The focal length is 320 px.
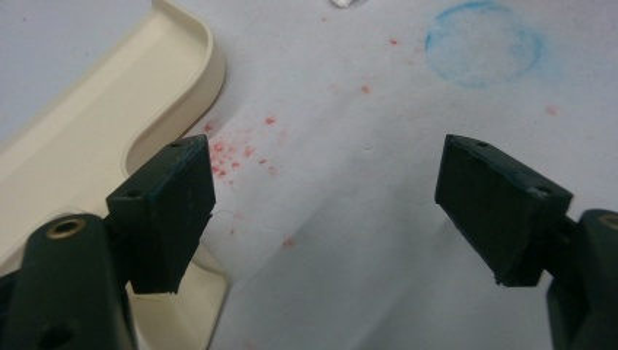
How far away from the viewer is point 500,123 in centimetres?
12.0

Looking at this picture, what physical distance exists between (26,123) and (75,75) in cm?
4.1

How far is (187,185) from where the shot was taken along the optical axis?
75 millimetres

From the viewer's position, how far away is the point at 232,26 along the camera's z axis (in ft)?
0.600

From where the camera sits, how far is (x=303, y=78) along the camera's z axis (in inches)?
6.03

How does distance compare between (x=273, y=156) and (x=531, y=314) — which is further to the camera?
(x=273, y=156)

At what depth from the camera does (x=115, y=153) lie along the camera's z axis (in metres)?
0.164

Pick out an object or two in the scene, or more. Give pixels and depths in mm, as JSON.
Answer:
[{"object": "cream dustpan", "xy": [88, 137], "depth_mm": 174}]

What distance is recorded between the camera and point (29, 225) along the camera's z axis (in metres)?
0.158

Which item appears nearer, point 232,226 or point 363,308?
point 363,308

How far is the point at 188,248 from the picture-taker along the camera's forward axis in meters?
0.075

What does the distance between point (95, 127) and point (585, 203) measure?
0.225 meters

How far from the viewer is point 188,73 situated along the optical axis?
0.173m

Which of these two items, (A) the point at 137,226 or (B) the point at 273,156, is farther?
(B) the point at 273,156

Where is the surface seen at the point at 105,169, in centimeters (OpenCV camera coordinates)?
(-10.4, -0.3, 16.1)

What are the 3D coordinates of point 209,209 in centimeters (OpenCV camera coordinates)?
(-2.8, 0.9, 8.9)

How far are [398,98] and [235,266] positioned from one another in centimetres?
9.7

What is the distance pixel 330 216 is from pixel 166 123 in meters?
0.085
